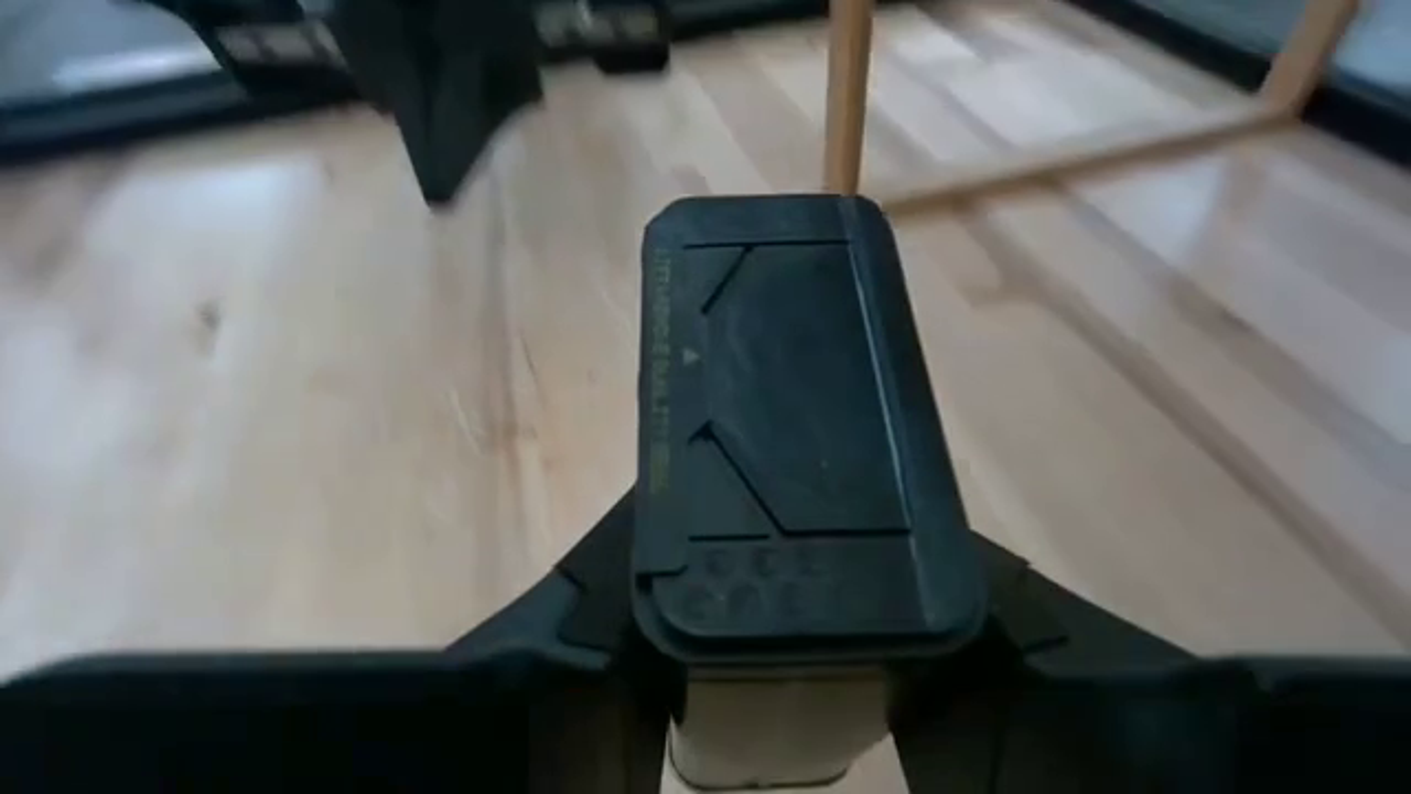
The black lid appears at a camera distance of 68 millimetres.
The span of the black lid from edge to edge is 33 millimetres.
